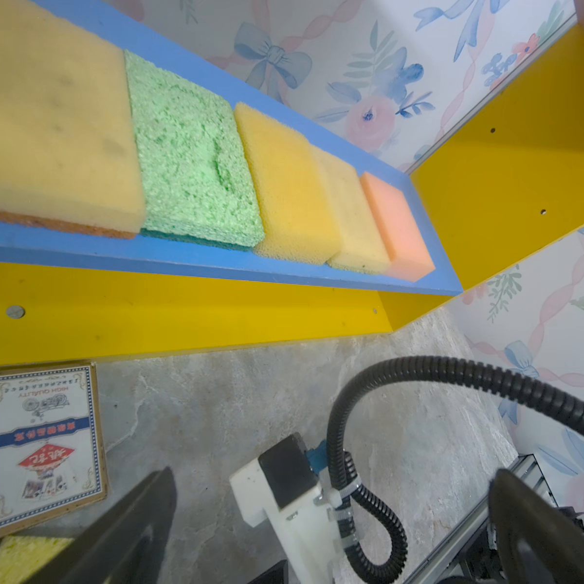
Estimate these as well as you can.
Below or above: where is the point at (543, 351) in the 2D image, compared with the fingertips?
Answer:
above
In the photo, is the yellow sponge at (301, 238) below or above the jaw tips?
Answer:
above
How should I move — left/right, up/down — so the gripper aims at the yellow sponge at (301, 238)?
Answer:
1.8 cm to the left, then 2.2 cm up
